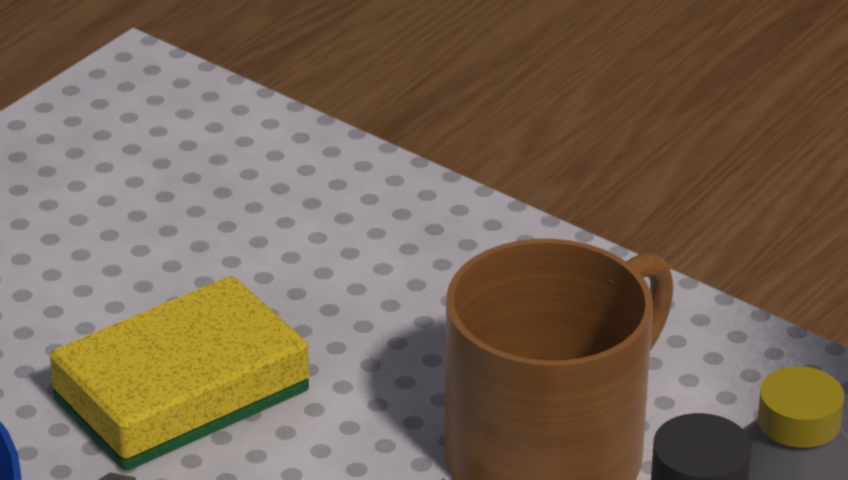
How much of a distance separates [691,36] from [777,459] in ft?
6.788

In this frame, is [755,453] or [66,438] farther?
[66,438]

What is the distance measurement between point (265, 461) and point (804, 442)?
0.279 meters

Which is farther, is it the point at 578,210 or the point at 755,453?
the point at 578,210

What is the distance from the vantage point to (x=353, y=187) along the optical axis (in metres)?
1.400

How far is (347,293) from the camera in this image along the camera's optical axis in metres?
1.334

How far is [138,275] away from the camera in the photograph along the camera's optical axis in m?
1.344

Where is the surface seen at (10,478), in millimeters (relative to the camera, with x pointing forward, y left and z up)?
(1172, 165, -95)

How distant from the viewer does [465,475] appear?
4.007 ft

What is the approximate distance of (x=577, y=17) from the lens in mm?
3128

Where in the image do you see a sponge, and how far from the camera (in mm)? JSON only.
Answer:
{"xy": [179, 372], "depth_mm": 1246}

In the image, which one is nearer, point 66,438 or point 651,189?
point 66,438

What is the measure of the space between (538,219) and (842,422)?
0.193 metres

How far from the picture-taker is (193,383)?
124.0cm

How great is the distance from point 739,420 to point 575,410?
11.3cm

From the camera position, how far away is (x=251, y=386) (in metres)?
1.254

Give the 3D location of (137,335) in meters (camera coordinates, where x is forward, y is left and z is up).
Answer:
(1.265, 0.123, -0.041)

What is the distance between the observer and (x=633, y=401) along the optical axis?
119.9 centimetres
